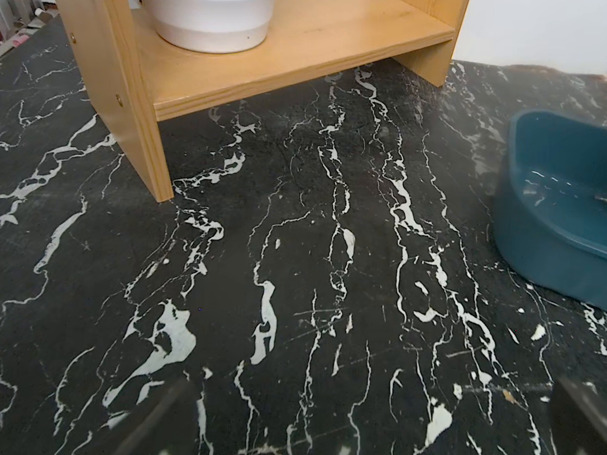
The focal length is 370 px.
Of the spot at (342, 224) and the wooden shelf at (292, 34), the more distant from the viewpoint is the wooden shelf at (292, 34).
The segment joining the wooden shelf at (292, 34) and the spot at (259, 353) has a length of 26.8 centimeters.
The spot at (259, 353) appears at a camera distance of 23.8 centimeters.
